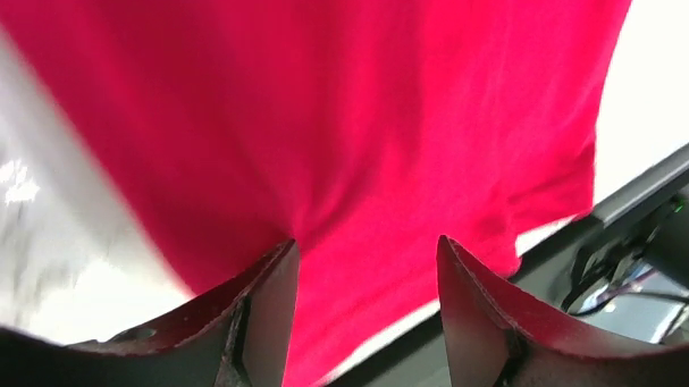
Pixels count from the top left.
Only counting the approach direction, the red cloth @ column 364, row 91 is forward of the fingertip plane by 3 cm.
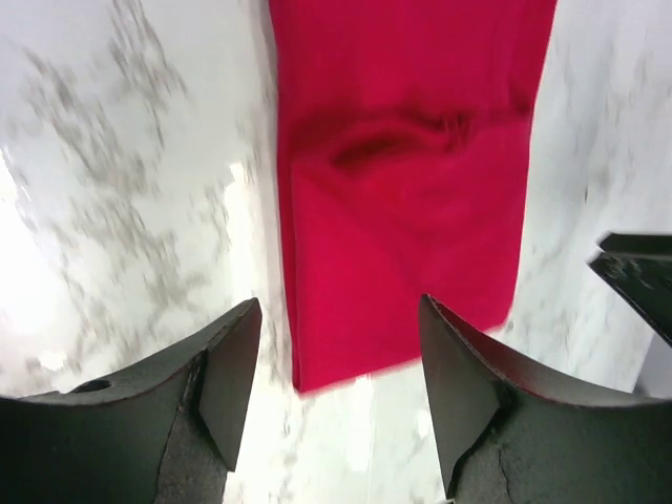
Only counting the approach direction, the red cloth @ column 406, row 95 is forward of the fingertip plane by 15 cm.
